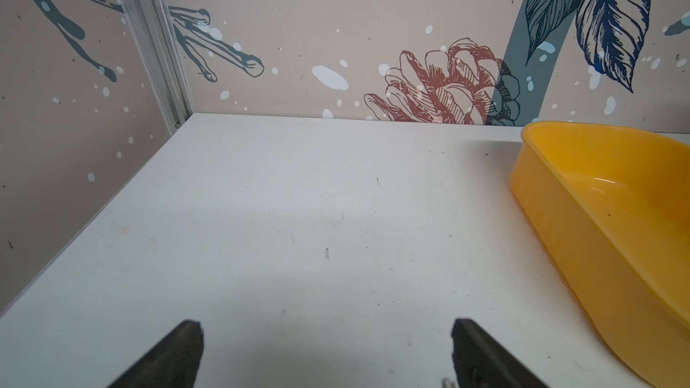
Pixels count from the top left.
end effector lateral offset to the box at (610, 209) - 31 cm right
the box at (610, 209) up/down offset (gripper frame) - 7 cm down
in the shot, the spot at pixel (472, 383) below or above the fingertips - below
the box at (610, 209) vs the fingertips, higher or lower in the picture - higher
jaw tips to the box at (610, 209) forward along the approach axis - 18 cm
